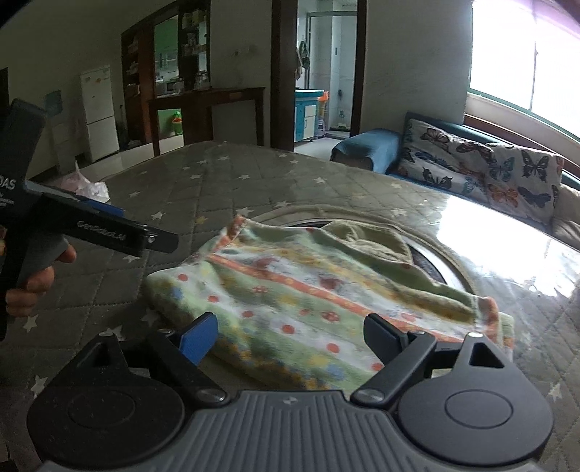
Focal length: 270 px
Point <469, 194> sits 4.2 feet from the camera.
The depth of point <410, 292> is 0.8 feet.
Point <432, 139> is at a depth of 4.7 feet.
Relative to the camera, point <292, 139> sits at a depth of 8.5 feet.
The depth of point <280, 36> is 6.0 feet.
Of point <283, 144> and point <229, 170>, the one sitting further away is point <283, 144>.
